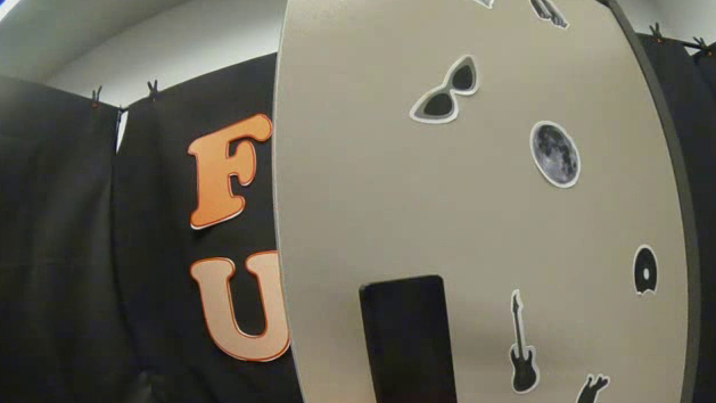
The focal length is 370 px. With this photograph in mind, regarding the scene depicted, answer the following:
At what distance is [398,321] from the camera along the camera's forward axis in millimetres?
135

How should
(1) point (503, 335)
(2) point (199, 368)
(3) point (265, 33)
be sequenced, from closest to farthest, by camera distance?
(1) point (503, 335) < (2) point (199, 368) < (3) point (265, 33)

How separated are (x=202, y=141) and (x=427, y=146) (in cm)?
88.2

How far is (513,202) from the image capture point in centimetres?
17.2

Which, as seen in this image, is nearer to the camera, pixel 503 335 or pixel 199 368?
pixel 503 335

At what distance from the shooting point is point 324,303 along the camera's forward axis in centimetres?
13.5

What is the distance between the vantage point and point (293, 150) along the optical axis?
148 mm

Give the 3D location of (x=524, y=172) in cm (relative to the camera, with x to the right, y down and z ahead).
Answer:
(8.3, -2.0, 17.8)

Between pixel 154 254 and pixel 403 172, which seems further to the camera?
pixel 154 254

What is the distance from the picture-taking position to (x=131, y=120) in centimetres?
104.4

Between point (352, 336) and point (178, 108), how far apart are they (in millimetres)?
1078

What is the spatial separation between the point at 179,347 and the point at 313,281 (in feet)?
2.855

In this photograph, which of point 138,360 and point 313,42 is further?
point 138,360

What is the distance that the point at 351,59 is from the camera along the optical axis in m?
0.165

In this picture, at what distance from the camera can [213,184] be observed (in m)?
0.861

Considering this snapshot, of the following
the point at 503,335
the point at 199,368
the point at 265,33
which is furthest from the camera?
the point at 265,33

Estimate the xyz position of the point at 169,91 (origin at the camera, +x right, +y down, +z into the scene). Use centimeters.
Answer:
(-60.8, -42.3, 103.2)

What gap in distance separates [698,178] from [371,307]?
0.939 m

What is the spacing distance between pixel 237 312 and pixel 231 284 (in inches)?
2.87

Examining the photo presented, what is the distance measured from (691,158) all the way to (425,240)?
3.000 feet

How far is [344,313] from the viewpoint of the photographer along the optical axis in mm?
136

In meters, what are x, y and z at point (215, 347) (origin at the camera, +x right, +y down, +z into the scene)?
(-0.350, 0.367, 0.769)

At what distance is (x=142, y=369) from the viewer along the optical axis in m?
0.803
